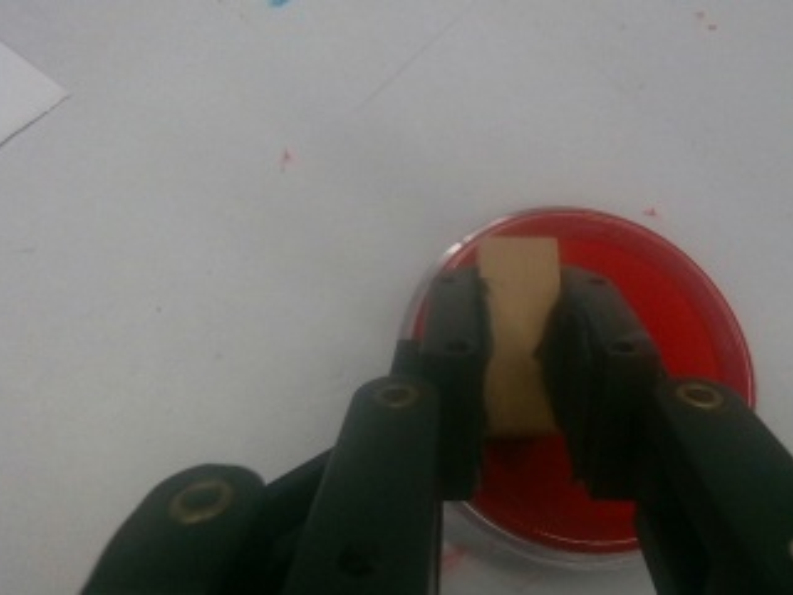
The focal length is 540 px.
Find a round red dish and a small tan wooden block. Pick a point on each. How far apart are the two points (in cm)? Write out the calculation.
Round red dish: at (534, 502), depth ≈ 10.4 cm
Small tan wooden block: at (519, 266), depth ≈ 9.9 cm
Gap in the image plane ≈ 4.5 cm
Depth gap = 10.4 − 9.9 = 0.5 cm
Distance = √(gap in the image plane² + depth gap²) = √(4.5² + 0.5²) = 4.5 cm
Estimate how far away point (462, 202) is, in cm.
14.5
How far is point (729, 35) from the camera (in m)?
0.179
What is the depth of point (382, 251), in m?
0.138
